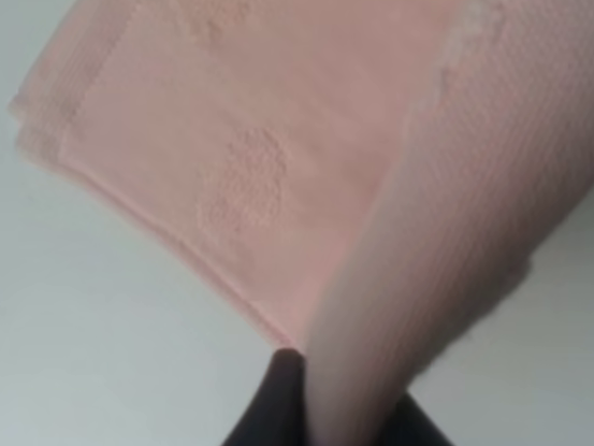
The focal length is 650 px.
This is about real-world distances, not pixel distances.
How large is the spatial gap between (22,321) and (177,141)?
0.083m

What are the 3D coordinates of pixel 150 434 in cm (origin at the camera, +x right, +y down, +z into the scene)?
(-4.9, 7.1, 22.1)

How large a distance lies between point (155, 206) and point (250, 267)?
37mm

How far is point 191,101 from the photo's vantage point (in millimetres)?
207

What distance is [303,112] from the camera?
0.202 metres

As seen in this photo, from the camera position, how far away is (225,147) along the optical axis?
20.7 centimetres

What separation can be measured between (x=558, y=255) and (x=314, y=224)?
0.073 meters

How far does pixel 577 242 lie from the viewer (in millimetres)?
196

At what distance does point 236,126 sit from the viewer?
0.206 metres

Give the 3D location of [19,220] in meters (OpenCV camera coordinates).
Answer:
(-0.093, -0.001, 0.221)

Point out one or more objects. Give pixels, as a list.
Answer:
- fabric [454, 203]

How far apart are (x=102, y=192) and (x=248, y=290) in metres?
0.058

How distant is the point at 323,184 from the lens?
203 millimetres

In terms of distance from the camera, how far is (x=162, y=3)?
207 millimetres

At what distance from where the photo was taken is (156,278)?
0.215 metres
